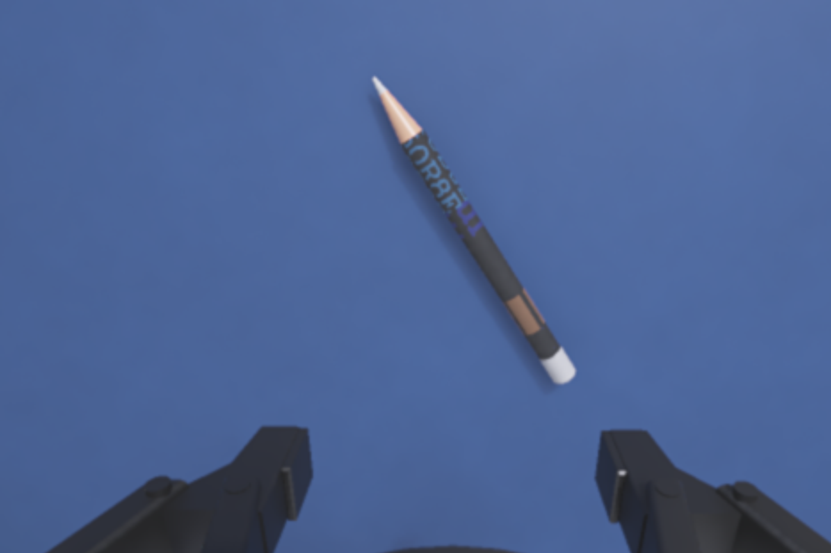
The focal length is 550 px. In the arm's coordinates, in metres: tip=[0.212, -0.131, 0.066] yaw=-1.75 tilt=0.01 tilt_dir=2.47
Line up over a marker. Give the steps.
Marker: at (476, 239)
Spot straight below the gripper: (458, 281)
Gap right in the image ≈ 0.007 m
Gap up in the image ≈ 0.022 m
Image right, in the arm's axes = (cos(yaw), sin(yaw)) = (cos(-1.75), sin(-1.75)) = (-0.178, -0.984)
Image up, in the arm's axes = (-sin(yaw), cos(yaw)) = (0.984, -0.178)
Move = gap right × image right + gap up × image up = 0.007 × (-0.178, -0.984) + 0.022 × (0.984, -0.178) = (0.020, -0.011) m
Target = tip + move = (0.212, -0.131) + (0.020, -0.011) = (0.232, -0.142) m
Length of the move = √(0.020² + (-0.011)²) = 0.023 m
Already lined up (within 0.02 m)? 0.023 ≥ 0.02, so no
